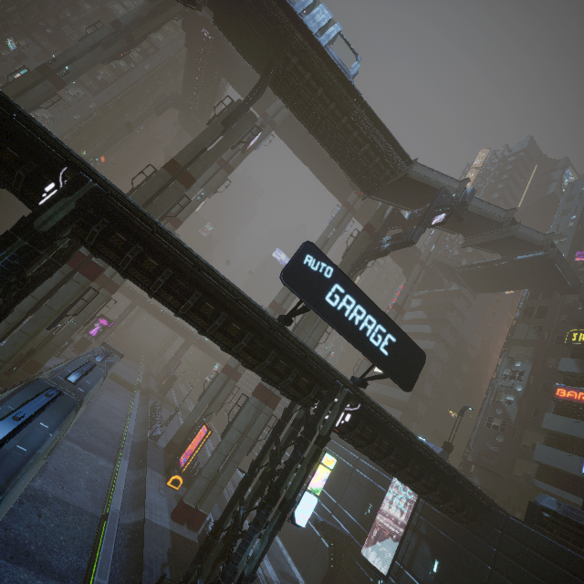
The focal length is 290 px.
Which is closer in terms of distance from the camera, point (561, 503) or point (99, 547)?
point (99, 547)

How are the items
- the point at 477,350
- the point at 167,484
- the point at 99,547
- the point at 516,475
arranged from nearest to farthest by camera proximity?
the point at 99,547 < the point at 167,484 < the point at 516,475 < the point at 477,350

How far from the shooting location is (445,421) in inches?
1762

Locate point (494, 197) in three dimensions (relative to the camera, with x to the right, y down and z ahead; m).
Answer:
(40.26, -18.81, 58.16)

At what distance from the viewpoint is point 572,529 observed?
49.1 ft

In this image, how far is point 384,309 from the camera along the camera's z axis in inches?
3017

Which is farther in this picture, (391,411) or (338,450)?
(391,411)

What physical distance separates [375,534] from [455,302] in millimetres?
37009

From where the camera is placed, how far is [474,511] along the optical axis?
17.1 m

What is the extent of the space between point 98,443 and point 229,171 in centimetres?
2979

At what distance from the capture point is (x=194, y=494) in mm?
19781

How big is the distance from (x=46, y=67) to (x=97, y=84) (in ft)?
82.0

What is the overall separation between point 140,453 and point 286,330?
23902 millimetres

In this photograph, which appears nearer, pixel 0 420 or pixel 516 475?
pixel 0 420

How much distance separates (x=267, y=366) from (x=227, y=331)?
234 centimetres

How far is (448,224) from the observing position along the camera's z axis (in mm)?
30406

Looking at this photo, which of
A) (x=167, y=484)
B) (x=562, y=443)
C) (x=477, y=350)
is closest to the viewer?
(x=167, y=484)

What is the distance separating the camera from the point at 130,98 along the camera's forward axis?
2114 inches

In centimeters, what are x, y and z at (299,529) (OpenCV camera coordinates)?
(71, 2189, 2689)

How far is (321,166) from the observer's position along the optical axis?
4422 cm

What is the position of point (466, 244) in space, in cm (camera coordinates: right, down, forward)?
(1960, -537, 3275)

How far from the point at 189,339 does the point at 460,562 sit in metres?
56.5

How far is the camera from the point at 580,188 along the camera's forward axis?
141 feet
